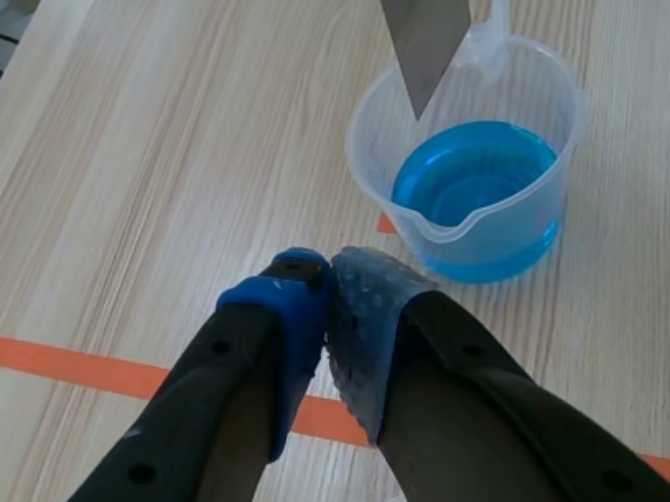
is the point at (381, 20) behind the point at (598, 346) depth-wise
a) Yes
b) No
a
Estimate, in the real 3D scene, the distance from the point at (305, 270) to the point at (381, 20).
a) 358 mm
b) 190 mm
a
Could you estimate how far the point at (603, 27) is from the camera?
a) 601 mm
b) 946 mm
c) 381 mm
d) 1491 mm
c
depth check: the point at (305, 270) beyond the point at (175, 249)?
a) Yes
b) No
b
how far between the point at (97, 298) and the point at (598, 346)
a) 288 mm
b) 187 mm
a
